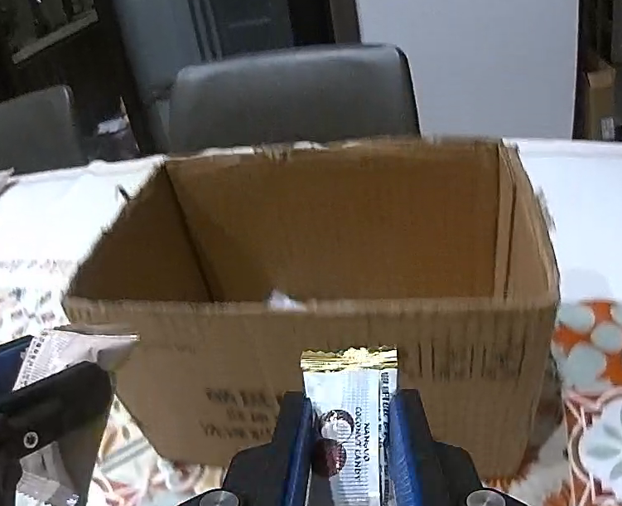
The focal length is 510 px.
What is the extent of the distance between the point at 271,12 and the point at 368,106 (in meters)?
0.937

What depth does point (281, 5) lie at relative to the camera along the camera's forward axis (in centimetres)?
140.3

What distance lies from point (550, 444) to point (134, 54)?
5.637 feet

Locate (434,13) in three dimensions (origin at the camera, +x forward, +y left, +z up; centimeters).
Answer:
(122.2, -31.6, 63.7)

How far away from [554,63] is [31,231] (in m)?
1.297

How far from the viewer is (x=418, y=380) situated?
0.215m

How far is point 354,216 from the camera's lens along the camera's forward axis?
1.122 ft

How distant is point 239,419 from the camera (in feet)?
0.862

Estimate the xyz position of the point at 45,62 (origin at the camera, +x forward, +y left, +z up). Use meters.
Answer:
(2.058, 1.260, 0.894)

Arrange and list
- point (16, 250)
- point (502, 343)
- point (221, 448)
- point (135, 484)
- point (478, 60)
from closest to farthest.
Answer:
point (502, 343) → point (221, 448) → point (135, 484) → point (16, 250) → point (478, 60)

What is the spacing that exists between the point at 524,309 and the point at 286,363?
0.105 m

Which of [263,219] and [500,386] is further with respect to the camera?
[263,219]

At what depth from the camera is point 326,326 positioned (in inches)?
7.98

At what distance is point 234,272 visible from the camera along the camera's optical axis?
394 mm

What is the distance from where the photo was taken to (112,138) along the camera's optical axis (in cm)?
235.4

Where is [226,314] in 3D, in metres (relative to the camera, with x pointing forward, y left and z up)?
(0.209, 0.035, -0.025)

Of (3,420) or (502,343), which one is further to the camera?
(502,343)

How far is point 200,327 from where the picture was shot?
0.217 meters

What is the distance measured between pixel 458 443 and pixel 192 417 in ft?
0.478

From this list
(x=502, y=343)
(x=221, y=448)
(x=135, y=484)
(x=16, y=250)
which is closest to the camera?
(x=502, y=343)

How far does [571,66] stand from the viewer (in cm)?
121.0

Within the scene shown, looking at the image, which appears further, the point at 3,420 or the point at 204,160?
the point at 204,160

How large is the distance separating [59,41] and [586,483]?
262.5cm
